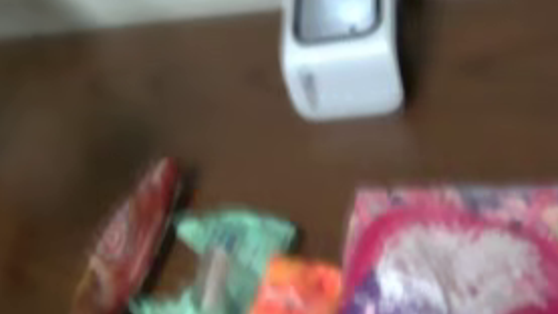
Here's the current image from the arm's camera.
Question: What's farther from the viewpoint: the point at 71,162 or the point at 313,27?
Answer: the point at 71,162

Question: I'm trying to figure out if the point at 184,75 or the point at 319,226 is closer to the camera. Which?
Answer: the point at 319,226

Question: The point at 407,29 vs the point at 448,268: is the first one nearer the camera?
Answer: no

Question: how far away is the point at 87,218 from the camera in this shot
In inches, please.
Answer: 21.5 in

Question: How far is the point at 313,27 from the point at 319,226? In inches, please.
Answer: 6.1 in

